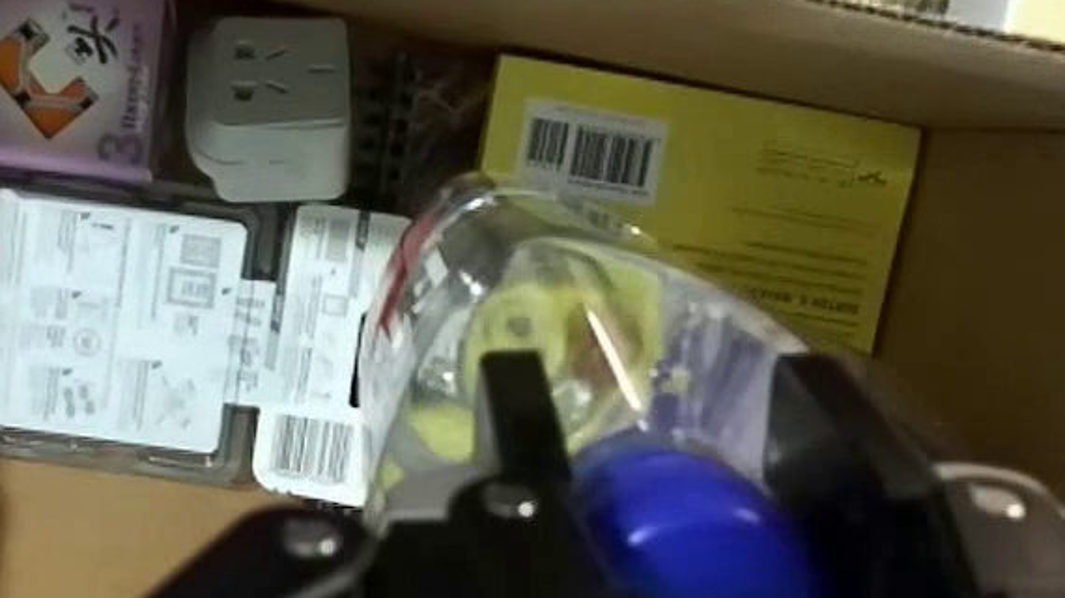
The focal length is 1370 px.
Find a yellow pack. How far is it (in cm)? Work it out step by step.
Position in the image: (802, 185)
Endpoints: (481, 142), (897, 244)
Span in pixels = sqrt((897 - 481)^2 + (244 - 142)^2) = 428 px
Actual span ≈ 13.9 cm
Distance = focal length * actual span / span in pixels = 1370 * 13.9 / 428 = 44.5 cm
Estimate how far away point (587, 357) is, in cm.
20.0
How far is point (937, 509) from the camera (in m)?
0.127
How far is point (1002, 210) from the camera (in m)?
0.386
